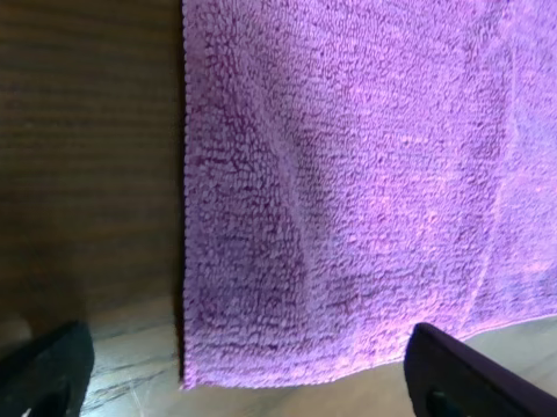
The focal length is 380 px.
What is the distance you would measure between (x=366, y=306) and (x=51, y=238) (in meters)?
0.109

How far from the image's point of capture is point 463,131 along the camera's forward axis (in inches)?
6.82

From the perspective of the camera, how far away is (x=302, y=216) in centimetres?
13.0

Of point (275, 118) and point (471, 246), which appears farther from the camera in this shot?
point (471, 246)

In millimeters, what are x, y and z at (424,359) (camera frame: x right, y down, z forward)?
(33, 35, 89)

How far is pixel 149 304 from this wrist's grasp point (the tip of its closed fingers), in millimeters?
30

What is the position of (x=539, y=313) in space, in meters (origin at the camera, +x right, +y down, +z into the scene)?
(0.141, 0.057, 0.216)

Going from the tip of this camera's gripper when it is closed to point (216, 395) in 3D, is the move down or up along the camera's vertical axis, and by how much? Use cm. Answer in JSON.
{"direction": "down", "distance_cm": 2.7}

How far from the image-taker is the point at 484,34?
0.174 metres

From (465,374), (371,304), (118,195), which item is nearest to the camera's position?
(465,374)

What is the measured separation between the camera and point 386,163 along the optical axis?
0.482ft

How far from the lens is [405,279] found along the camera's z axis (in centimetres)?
15.7

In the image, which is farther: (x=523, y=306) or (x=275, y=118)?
(x=523, y=306)

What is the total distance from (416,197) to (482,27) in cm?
8.3

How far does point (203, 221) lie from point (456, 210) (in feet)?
0.396

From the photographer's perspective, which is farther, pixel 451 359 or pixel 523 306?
pixel 523 306

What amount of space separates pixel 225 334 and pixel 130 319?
0.093ft

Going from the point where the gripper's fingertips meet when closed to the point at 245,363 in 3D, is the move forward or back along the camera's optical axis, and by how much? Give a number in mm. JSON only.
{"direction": "forward", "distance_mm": 23}

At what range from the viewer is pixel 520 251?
208 mm

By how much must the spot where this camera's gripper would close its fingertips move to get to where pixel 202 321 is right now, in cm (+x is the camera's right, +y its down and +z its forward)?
(-1.3, -0.1, 1.4)

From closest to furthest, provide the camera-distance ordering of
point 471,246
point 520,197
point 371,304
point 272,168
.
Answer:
point 272,168, point 371,304, point 471,246, point 520,197

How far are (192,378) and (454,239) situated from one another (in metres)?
0.128

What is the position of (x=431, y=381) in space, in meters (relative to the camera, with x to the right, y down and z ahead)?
(0.034, 0.038, 0.086)

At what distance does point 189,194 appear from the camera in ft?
0.349

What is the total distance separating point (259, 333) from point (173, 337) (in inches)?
1.04

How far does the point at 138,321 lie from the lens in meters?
0.103

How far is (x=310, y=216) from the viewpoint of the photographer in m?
0.132
